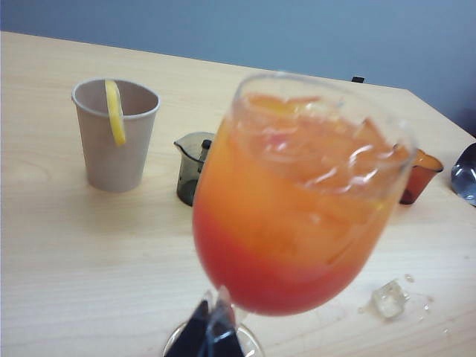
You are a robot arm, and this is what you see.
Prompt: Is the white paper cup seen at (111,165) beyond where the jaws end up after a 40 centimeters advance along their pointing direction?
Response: No.

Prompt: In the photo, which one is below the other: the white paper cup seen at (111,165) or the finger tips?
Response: The finger tips.

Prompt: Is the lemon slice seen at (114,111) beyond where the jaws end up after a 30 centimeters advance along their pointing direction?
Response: No.

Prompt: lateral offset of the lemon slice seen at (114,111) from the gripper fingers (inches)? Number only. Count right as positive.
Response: -3.5

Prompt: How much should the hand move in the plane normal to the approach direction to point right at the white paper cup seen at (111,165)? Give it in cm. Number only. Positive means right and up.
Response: -11.6, -6.2

